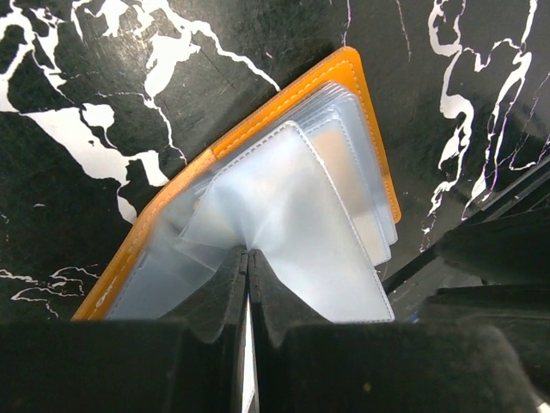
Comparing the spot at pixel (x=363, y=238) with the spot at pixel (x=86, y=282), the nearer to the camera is the spot at pixel (x=86, y=282).
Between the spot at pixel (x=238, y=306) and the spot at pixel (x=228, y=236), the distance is 6 centimeters.
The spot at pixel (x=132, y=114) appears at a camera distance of 10 centimeters.
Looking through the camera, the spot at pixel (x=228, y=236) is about 14 centimeters away.
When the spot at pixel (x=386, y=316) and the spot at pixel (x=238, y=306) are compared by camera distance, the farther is the spot at pixel (x=386, y=316).
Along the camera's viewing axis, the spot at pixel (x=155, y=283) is 14 centimeters out.
